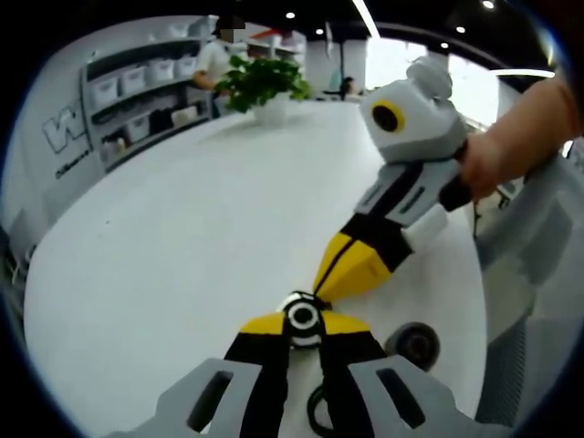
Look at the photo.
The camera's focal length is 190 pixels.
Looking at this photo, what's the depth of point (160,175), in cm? 39.1 centimetres
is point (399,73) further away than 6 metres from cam no
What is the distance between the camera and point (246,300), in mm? 153 millimetres
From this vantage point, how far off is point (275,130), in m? 0.583 metres
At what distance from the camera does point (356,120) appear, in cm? 71.4 centimetres
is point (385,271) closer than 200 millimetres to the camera yes
